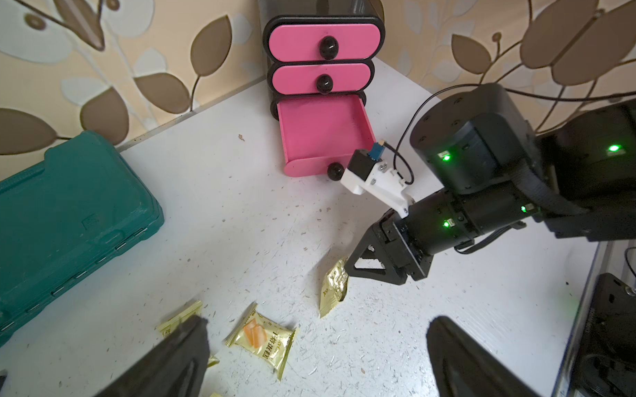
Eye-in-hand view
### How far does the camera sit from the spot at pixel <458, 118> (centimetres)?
17.2

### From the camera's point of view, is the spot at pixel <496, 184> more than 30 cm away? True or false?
false

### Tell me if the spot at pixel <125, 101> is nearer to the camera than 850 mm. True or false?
true

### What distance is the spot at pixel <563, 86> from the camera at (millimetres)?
455

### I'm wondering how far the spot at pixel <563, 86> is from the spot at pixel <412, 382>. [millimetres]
590

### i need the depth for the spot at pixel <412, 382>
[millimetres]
292

